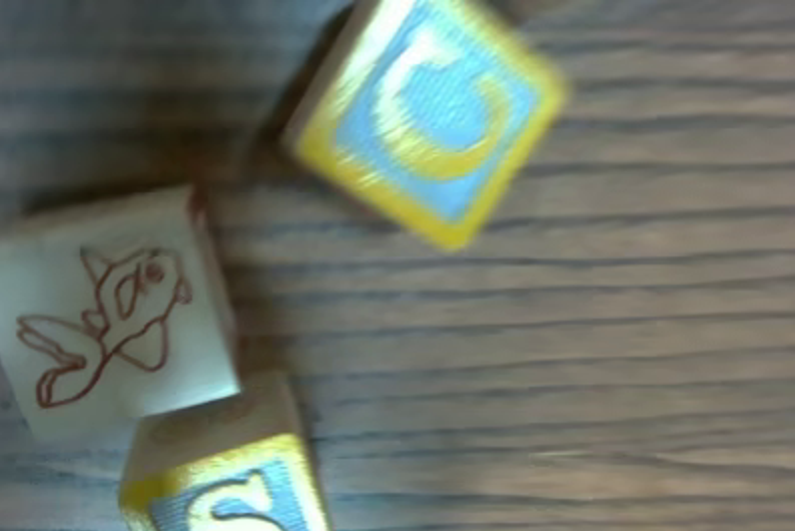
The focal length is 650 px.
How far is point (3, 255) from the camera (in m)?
0.08
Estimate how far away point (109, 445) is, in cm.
12.8
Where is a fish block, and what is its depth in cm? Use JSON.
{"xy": [95, 281], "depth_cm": 8.8}
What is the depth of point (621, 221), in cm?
13.8
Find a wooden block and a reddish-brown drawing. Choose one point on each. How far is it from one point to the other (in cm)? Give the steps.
Wooden block: at (221, 491), depth ~ 10.4 cm
Reddish-brown drawing: at (141, 281), depth ~ 8.9 cm
Gap in the image plane ~ 3.3 cm
Depth gap = 10.4 - 8.9 = 1.5 cm
Distance = sqrt(gap in the image plane**2 + depth gap**2) = sqrt(3.3**2 + 1.5**2) = 3.6 cm
